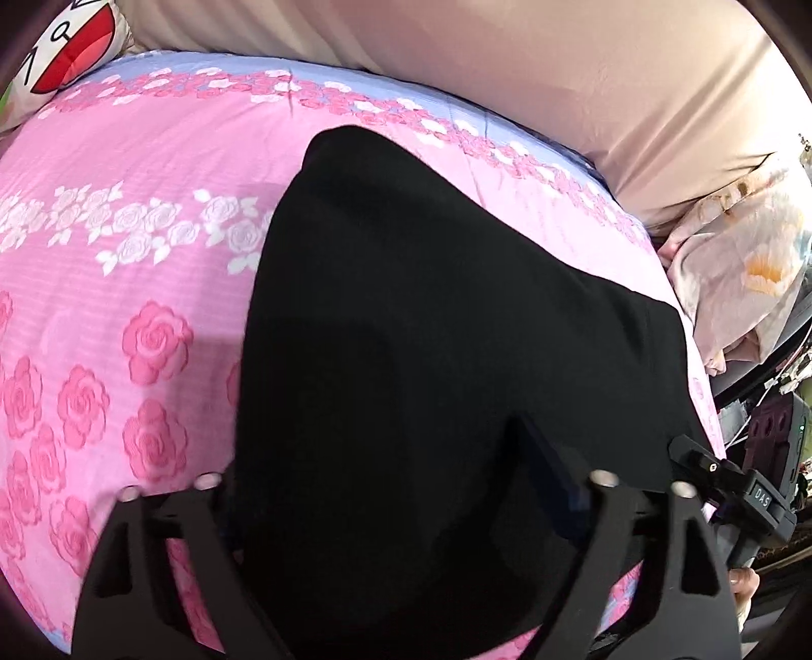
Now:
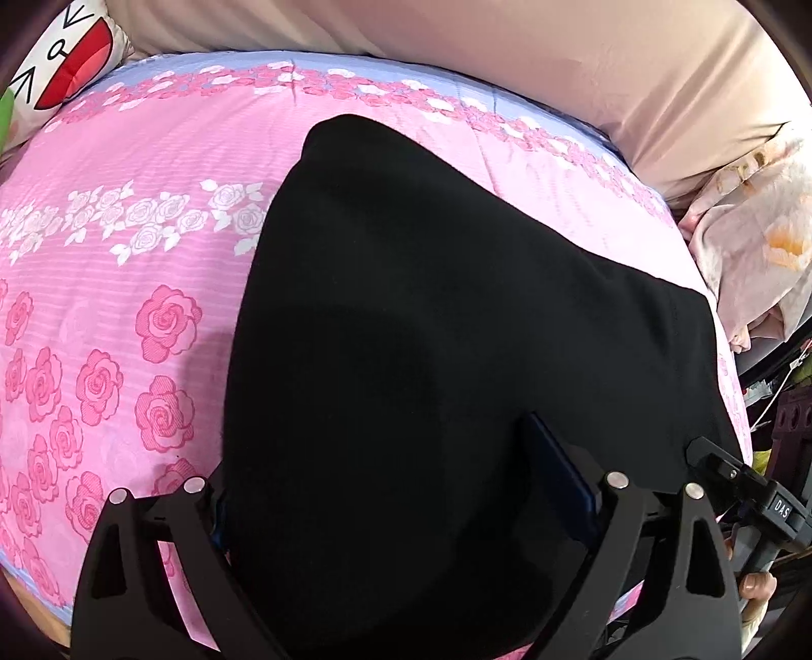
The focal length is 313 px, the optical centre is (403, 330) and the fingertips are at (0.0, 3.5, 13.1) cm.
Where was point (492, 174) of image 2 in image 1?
[483, 201]
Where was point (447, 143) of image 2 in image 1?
[440, 167]
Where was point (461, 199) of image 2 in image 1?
[457, 215]
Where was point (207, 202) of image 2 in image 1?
[199, 213]
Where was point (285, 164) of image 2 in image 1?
[282, 178]
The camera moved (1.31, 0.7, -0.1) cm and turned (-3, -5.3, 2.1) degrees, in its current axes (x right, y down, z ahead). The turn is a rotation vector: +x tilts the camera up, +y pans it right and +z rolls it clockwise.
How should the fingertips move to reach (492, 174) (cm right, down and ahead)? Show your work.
Same point in image 1: (483, 201)
Lens distortion: too large to triangulate
Estimated depth ≈ 26.1 cm
Right of the camera ≈ 8.4 cm
Down from the camera ≈ -14.6 cm
From the fingertips = (right, down, depth) − fingertips = (8.4, -14.6, 26.1) − (0.0, 3.5, 13.1) = (8.4, -18.1, 13.0) cm
Between the fingers? no
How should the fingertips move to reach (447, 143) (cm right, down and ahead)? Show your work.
Same point in image 1: (440, 167)
Lens distortion: too large to triangulate
Estimated depth ≈ 26.7 cm
Right of the camera ≈ 4.4 cm
Down from the camera ≈ -18.3 cm
From the fingertips = (right, down, depth) − fingertips = (4.4, -18.3, 26.7) − (0.0, 3.5, 13.1) = (4.4, -21.8, 13.6) cm
Between the fingers? no
